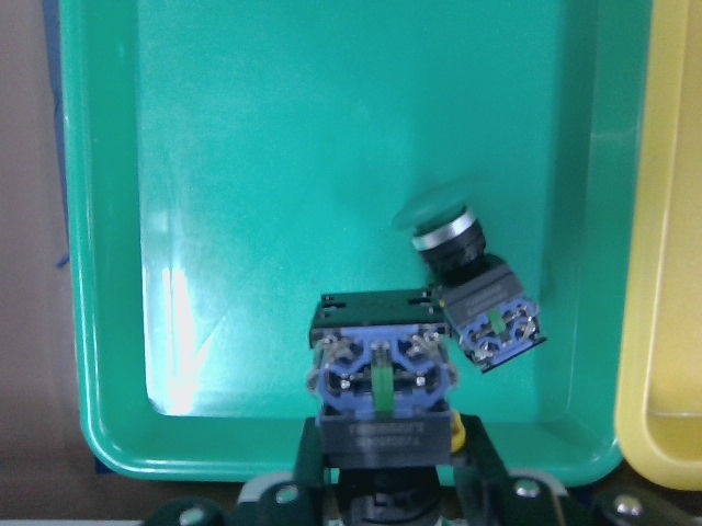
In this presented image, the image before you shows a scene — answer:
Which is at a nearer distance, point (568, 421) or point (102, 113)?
point (102, 113)

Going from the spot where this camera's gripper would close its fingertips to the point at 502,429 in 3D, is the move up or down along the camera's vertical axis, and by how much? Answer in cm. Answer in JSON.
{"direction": "down", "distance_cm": 2.4}

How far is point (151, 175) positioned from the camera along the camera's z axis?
0.787 ft

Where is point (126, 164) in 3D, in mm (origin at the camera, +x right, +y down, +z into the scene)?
(-104, -45, 235)

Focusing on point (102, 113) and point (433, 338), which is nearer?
point (433, 338)

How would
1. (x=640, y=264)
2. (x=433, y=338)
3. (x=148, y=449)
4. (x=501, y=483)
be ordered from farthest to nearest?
(x=148, y=449) > (x=640, y=264) > (x=433, y=338) > (x=501, y=483)

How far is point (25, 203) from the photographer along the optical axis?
0.244m

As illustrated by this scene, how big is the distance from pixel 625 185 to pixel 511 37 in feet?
0.272

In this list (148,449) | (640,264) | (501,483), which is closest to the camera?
(501,483)

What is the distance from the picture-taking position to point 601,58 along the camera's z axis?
228 millimetres

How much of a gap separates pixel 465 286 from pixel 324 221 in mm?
73

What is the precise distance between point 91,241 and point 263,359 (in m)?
0.096

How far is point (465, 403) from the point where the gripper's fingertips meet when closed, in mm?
104

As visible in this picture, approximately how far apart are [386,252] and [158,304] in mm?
114

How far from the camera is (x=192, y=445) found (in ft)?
0.789

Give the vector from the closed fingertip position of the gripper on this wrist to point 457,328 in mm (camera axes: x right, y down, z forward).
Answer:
(33, -30, 58)

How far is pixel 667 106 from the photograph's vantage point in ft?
0.675

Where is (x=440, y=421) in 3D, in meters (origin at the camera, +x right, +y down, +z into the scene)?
(0.021, 0.039, 0.125)

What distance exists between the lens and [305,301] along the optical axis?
0.248 meters

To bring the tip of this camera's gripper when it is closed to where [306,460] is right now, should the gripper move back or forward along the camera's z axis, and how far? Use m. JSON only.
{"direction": "back", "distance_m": 0.037}

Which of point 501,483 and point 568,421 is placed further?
point 568,421

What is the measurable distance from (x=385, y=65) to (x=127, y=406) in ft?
0.661

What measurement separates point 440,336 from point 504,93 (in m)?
0.146

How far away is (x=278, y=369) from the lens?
0.252 meters

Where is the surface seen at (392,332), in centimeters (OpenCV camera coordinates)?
(1.0, 1.8, 13.3)

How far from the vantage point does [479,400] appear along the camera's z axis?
0.254 metres

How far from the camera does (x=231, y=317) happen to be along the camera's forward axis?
0.249 meters
